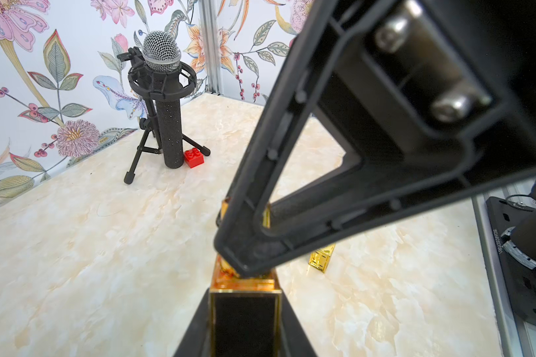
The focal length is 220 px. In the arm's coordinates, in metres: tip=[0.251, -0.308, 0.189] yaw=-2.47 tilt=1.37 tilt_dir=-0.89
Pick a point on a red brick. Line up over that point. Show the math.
Red brick: at (194, 158)
Spot straight below the gripper: below the picture
Offset right in the picture ≈ -0.109 m
Offset up in the picture ≈ 0.339 m
Picture right, in the arm's axes = (cos(yaw), sin(yaw)) = (cos(-2.47), sin(-2.47)) = (-0.783, -0.622)
Picture up, in the arm's axes = (-sin(yaw), cos(yaw)) = (0.622, -0.783)
Move = offset right × picture right + offset up × picture up = -0.109 × (-0.783, -0.622) + 0.339 × (0.622, -0.783) = (0.296, -0.198) m
New position = tip + move = (0.251, -0.308) + (0.296, -0.198) = (0.547, -0.506) m
Distance to move = √(0.296² + (-0.198)²) = 0.356 m
Already lined up (within 0.02 m)? 0.356 ≥ 0.02, so no
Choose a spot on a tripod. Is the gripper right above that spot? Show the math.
Tripod: at (162, 95)
Spot straight below the gripper: below the picture
Offset right in the picture ≈ -0.118 m
Offset up in the picture ≈ 0.268 m
Picture right, in the arm's axes = (cos(yaw), sin(yaw)) = (cos(-2.47), sin(-2.47)) = (-0.783, -0.622)
Picture up, in the arm's axes = (-sin(yaw), cos(yaw)) = (0.622, -0.783)
Move = offset right × picture right + offset up × picture up = -0.118 × (-0.783, -0.622) + 0.268 × (0.622, -0.783) = (0.259, -0.136) m
New position = tip + move = (0.251, -0.308) + (0.259, -0.136) = (0.510, -0.444) m
Distance to move = √(0.259² + (-0.136)²) = 0.293 m
Lined up (within 0.02 m)? 0.293 ≥ 0.02, so no
